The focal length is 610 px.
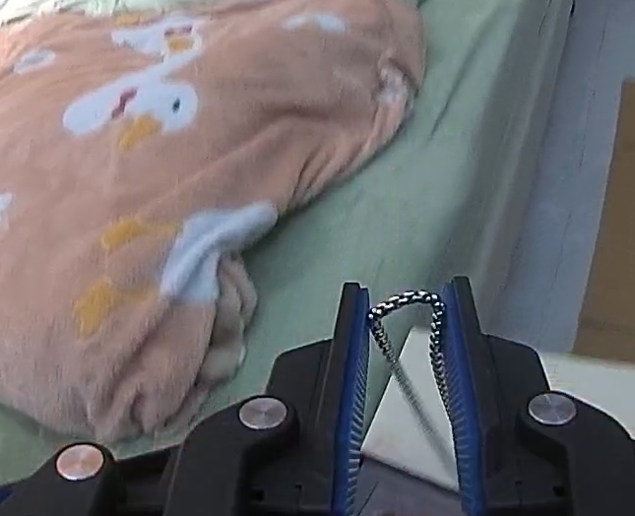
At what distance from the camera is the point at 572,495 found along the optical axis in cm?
6.6

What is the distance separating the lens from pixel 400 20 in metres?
0.650

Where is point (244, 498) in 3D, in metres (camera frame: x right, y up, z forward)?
(-0.010, -0.031, 0.073)

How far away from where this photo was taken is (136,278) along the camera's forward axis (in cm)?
44.9

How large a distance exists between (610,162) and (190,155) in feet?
2.980

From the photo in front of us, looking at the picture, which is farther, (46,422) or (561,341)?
(561,341)

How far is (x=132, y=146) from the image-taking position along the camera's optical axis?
21.56 inches

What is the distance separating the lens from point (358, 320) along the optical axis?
11.1cm

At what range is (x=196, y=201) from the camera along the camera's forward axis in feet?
1.625

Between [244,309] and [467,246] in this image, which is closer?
[244,309]

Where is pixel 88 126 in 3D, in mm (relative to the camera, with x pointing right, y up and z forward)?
(-242, 126, 590)

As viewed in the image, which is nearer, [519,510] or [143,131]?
[519,510]

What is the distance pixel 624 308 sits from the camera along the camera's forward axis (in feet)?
2.923

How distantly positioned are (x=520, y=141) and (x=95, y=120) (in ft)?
1.893

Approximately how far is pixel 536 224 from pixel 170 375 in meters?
0.824

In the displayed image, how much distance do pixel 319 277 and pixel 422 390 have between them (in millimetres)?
142

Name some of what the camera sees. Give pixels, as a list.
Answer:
- silver chain [437, 338]

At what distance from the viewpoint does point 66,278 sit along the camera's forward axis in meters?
0.450
